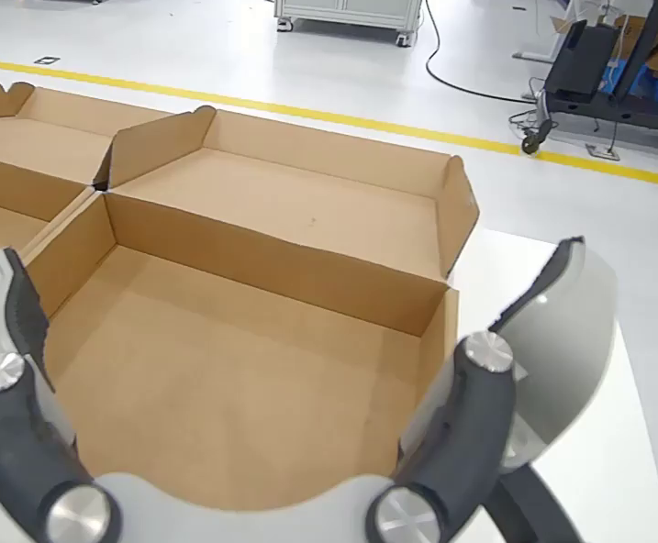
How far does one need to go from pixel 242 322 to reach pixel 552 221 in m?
1.506

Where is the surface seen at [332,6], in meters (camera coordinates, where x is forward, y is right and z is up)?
(2.622, 0.015, 1.652)

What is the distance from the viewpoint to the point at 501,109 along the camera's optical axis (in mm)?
2243

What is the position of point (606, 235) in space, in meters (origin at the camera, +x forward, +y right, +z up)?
(1.604, 0.925, 0.122)

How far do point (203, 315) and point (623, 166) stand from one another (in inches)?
84.86

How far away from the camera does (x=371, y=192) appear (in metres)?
0.510

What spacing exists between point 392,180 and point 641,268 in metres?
1.318

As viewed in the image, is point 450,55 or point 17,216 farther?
point 450,55

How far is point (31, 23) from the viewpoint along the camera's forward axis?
2.628m

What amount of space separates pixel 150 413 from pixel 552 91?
228.2cm

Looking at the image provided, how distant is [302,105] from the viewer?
2.042 m

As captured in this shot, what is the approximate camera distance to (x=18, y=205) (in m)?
0.421

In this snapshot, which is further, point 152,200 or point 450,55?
point 450,55

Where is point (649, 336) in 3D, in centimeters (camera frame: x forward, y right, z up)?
(129.5, 84.6, -17.3)

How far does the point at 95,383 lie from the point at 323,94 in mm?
2068

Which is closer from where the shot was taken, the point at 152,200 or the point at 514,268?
the point at 152,200

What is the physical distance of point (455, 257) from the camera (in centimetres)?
35.2

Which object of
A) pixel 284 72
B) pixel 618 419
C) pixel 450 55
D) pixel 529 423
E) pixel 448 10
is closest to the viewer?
pixel 529 423

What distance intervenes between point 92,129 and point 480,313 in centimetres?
55.6

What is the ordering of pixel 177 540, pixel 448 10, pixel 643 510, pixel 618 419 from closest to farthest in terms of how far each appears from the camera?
pixel 177 540, pixel 643 510, pixel 618 419, pixel 448 10

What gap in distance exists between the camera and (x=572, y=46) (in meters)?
1.936

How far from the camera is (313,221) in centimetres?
40.5

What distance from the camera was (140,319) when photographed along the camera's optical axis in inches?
14.45
